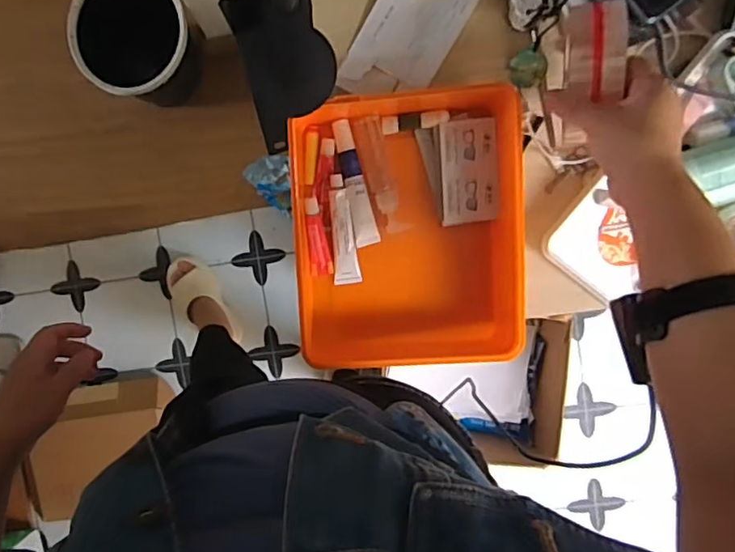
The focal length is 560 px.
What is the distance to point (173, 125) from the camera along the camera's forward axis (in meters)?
1.277

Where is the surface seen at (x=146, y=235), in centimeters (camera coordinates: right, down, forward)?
(-54.5, -9.9, 131.1)

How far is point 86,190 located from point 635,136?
1.209 meters

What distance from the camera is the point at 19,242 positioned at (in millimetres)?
1272

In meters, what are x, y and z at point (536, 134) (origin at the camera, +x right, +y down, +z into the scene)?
(0.160, -0.138, 0.610)

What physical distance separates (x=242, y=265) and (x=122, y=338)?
0.371 m

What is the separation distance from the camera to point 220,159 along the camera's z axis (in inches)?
51.85

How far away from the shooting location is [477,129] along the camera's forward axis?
59.1 centimetres

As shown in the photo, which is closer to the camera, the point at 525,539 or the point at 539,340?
the point at 525,539

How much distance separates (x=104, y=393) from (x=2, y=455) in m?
0.988

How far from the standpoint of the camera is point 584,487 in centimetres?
139.0

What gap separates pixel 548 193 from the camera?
0.625m

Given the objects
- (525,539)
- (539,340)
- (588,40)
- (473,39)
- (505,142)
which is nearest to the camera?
(525,539)

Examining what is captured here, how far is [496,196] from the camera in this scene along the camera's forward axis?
0.597 metres

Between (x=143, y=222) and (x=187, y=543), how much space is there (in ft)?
4.024

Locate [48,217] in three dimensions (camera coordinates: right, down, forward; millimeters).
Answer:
(-779, -144, 1271)

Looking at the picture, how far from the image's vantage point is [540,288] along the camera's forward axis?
26.06 inches

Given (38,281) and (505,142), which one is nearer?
(505,142)

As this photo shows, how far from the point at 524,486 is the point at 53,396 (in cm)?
125.4

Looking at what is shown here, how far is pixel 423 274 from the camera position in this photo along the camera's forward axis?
64.0cm

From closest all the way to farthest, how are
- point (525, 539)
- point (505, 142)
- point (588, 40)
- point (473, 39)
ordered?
point (525, 539), point (588, 40), point (505, 142), point (473, 39)

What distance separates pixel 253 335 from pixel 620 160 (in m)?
1.017

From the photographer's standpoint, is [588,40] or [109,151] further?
[109,151]
